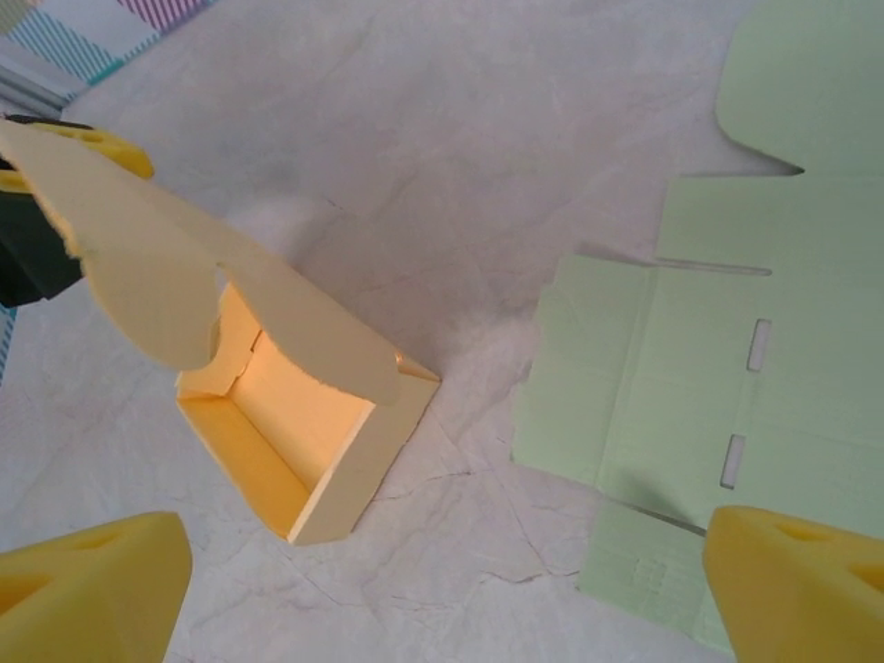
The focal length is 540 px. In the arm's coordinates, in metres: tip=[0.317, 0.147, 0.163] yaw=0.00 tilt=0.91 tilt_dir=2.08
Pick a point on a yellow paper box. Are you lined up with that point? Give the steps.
Yellow paper box: at (301, 401)
Spot straight below the gripper: (641, 517)
Offset right in the picture ≈ -0.196 m
Offset up in the picture ≈ 0.066 m
Picture right, in the arm's axes = (cos(yaw), sin(yaw)) = (cos(0.00), sin(0.00)) = (1.000, 0.000)
Picture up, in the arm's axes = (-sin(yaw), cos(yaw)) = (0.000, 1.000)
Move = offset right × picture right + offset up × picture up = -0.196 × (1.000, 0.000) + 0.066 × (0.000, 1.000) = (-0.196, 0.066) m
New position = tip + move = (0.317, 0.147) + (-0.196, 0.066) = (0.121, 0.213) m
Distance to move = √((-0.196)² + 0.066²) = 0.207 m
Lined up (within 0.02 m)? 0.207 ≥ 0.02, so no
